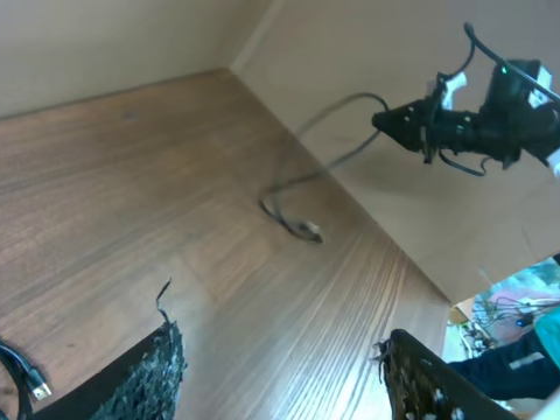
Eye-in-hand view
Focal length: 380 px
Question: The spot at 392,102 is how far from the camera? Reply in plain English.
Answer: It's about 77.9 centimetres away.

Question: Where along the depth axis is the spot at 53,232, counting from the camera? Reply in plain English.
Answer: Roughly 46.5 centimetres from the viewpoint.

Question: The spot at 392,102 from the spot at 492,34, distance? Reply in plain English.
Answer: 20.8 centimetres

